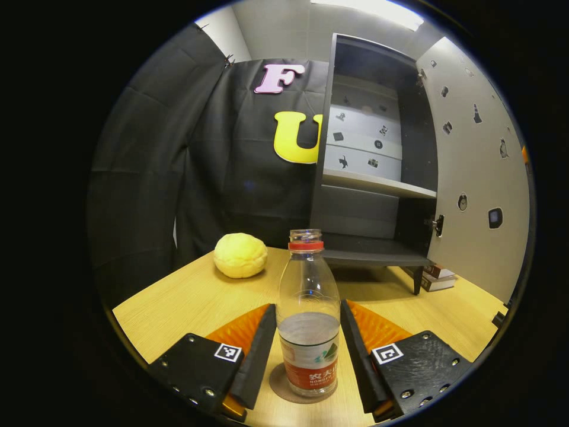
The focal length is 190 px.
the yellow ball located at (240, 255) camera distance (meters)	0.474
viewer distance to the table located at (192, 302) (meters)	0.350
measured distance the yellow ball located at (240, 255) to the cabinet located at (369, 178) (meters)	0.380
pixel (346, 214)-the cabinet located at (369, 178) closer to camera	cabinet located at (369, 178)
